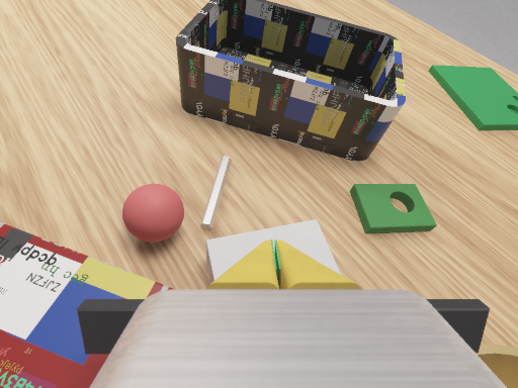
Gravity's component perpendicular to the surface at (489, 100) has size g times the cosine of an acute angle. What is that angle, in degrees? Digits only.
0
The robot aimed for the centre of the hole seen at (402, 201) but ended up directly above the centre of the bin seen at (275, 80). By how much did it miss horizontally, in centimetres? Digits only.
16.7
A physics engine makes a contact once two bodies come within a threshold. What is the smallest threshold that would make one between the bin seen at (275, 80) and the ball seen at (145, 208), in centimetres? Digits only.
10.7
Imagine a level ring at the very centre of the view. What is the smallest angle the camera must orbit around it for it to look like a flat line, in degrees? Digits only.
54
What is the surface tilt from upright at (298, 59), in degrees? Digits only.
0
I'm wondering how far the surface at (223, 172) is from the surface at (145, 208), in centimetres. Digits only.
8.0
